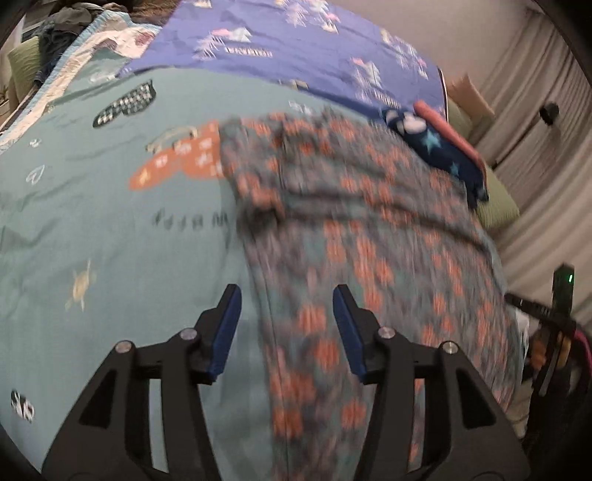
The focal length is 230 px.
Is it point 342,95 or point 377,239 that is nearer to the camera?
point 377,239

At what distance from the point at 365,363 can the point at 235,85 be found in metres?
0.468

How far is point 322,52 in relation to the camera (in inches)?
27.13

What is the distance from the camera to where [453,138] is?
0.386 m

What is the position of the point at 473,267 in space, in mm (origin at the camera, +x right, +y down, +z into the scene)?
(278, 50, 251)

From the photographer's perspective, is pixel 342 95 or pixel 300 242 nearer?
pixel 300 242

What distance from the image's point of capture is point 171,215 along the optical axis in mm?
177

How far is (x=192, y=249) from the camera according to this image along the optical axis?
0.518ft

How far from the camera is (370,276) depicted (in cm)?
17.0

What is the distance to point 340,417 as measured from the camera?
10.2 centimetres

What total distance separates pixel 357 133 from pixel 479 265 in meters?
0.306

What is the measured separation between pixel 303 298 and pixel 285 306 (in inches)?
0.56

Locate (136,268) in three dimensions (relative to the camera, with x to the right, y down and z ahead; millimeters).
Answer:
(-116, 26, 146)

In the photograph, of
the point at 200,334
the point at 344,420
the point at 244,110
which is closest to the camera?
the point at 200,334

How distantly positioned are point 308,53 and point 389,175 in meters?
0.730

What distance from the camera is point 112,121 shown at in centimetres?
29.2

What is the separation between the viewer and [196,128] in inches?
10.63

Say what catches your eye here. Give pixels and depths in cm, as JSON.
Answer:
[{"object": "floral garment", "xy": [370, 237], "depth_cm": 19.7}, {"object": "purple sheet", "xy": [303, 48], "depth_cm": 66.8}]
